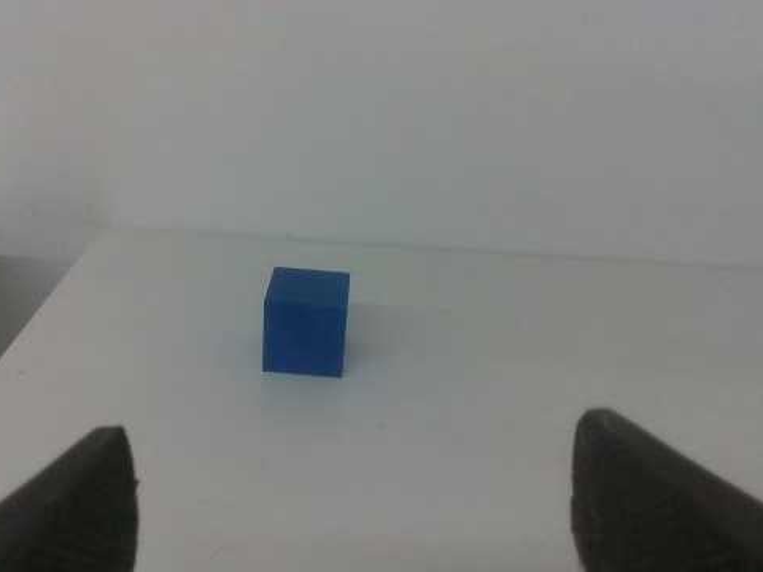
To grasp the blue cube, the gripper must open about 5.0 centimetres.
